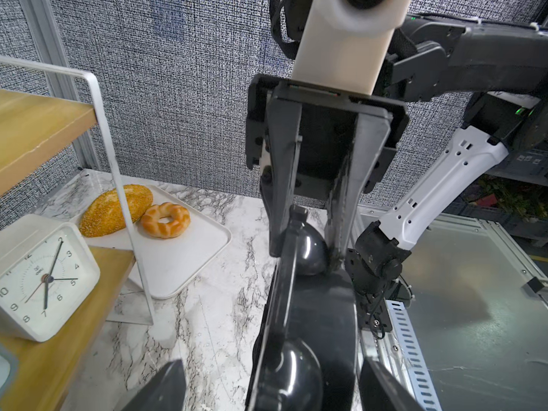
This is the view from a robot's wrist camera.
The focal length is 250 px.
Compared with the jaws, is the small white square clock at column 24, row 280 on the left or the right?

Left

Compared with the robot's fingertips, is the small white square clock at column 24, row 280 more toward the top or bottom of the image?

Top

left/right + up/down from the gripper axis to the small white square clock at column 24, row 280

20.4 centimetres to the left and 4.3 centimetres down

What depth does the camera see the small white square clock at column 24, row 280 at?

21.1 centimetres

